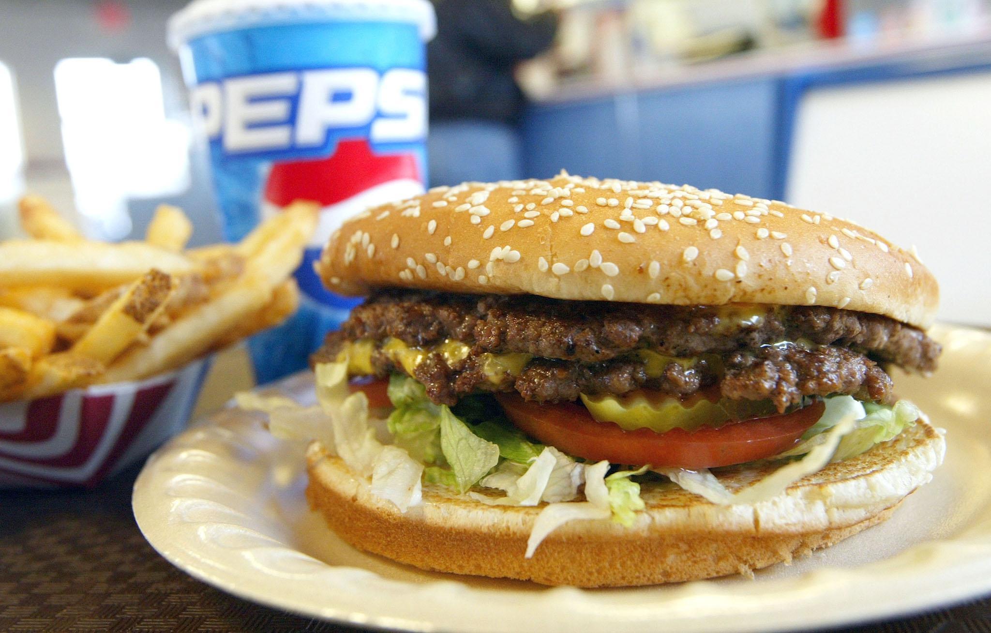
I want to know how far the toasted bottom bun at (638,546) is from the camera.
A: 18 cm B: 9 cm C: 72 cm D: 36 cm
A: 18 cm

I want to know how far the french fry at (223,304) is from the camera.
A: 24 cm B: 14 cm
A: 24 cm

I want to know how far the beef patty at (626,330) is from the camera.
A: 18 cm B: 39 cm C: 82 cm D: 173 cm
A: 18 cm

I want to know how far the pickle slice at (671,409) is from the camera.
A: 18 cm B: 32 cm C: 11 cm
A: 18 cm

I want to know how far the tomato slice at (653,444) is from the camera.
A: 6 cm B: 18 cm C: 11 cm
B: 18 cm

